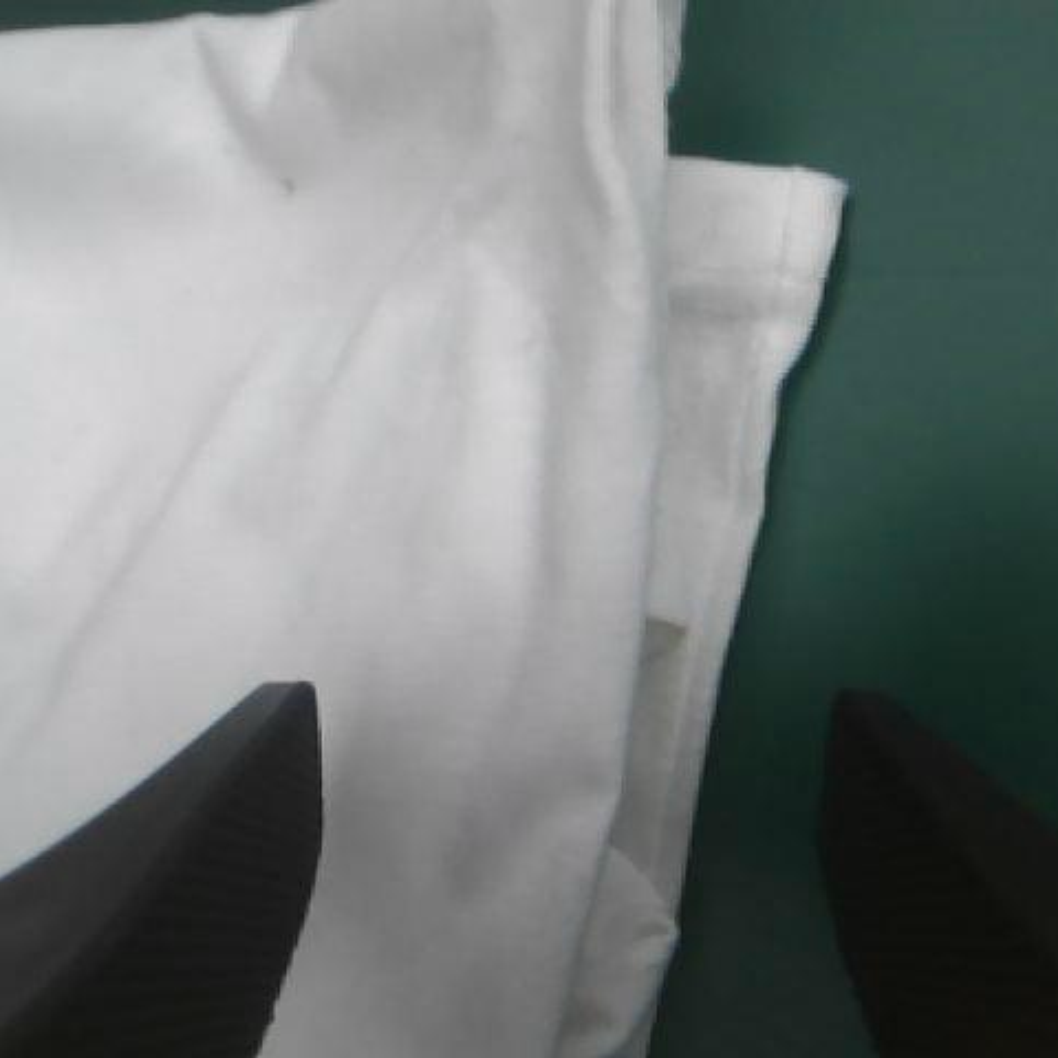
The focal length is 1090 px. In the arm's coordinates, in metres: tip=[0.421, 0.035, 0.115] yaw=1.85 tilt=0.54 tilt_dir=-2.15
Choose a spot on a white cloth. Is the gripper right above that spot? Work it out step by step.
White cloth: pixel (261, 320)
Where the gripper would land: (623, 734)
Offset right in the image ≈ -0.069 m
Offset up in the image ≈ 0.059 m
Image right, in the arm's axes = (cos(yaw), sin(yaw)) = (cos(1.85), sin(1.85)) = (-0.276, 0.961)
Image up, in the arm's axes = (-sin(yaw), cos(yaw)) = (-0.961, -0.276)
Move = offset right * image right + offset up * image up = -0.069 * (-0.276, 0.961) + 0.059 * (-0.961, -0.276) = (-0.038, -0.083) m
Target = tip + move = (0.421, 0.035) + (-0.038, -0.083) = (0.383, -0.048) m
Length of the move = sqrt((-0.038)^2 + (-0.083)^2) = 0.091 m
Lined up (within 0.02 m)? 0.091 >= 0.02, so no
